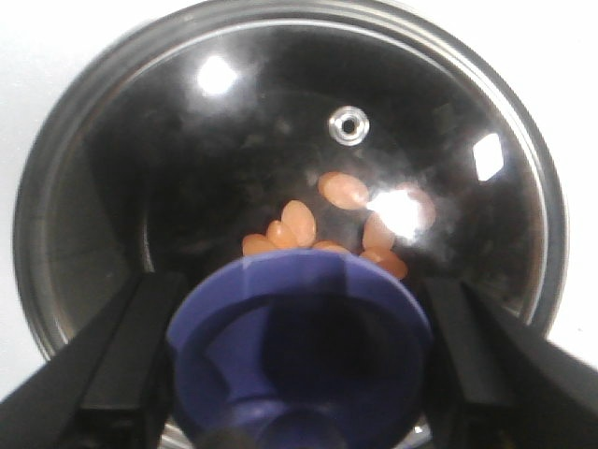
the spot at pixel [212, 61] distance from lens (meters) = 0.17
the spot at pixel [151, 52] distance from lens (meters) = 0.15
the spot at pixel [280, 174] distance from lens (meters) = 0.23
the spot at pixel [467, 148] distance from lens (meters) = 0.16
